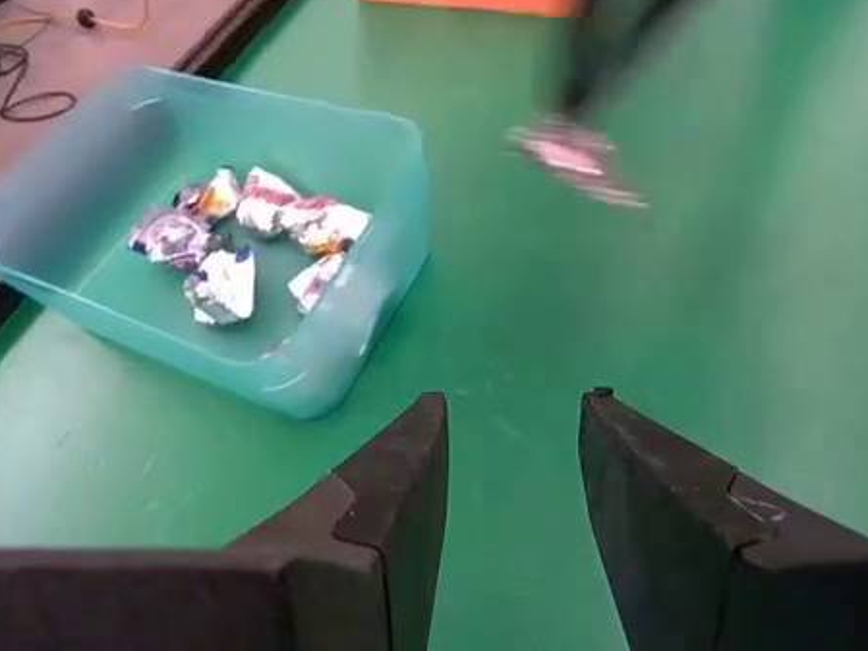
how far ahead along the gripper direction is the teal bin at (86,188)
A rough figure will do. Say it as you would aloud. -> twenty-two centimetres
